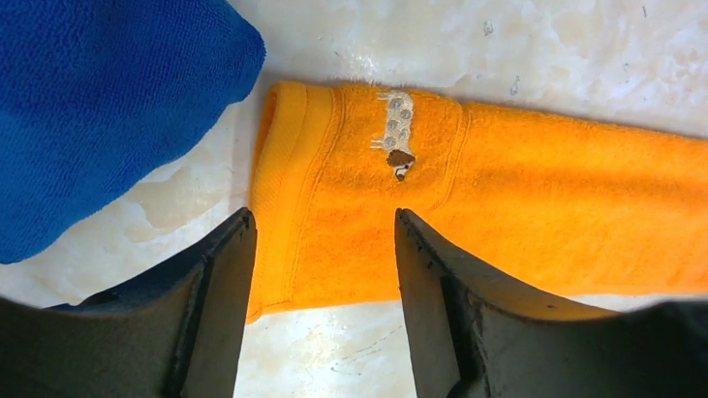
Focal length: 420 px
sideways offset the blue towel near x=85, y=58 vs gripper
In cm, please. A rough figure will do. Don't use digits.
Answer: Seven centimetres left
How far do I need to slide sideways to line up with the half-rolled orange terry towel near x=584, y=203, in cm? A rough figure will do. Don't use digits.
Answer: Sixteen centimetres right
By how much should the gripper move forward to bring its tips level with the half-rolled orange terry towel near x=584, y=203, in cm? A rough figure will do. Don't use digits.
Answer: Seven centimetres
